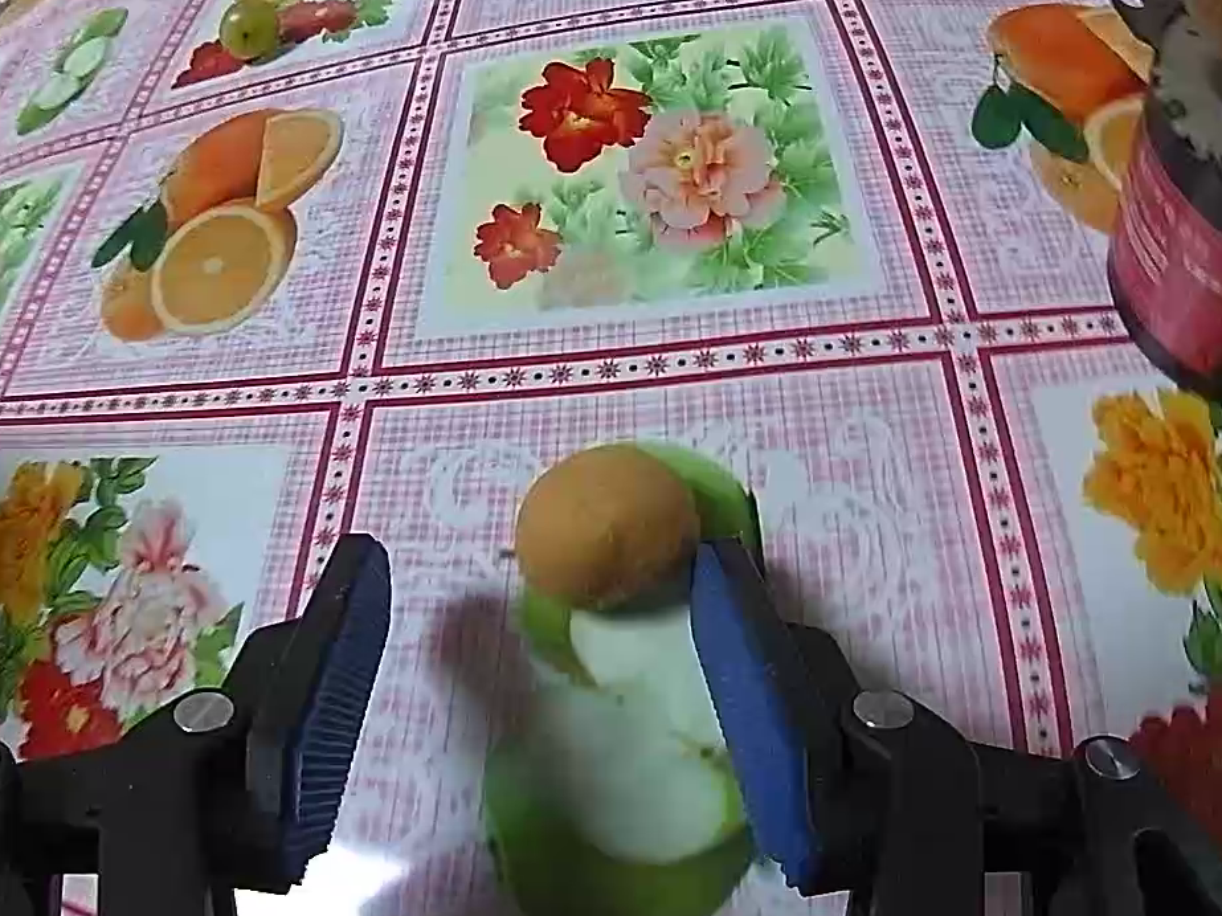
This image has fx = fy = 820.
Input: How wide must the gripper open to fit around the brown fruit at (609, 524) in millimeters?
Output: Looks like 28 millimeters.
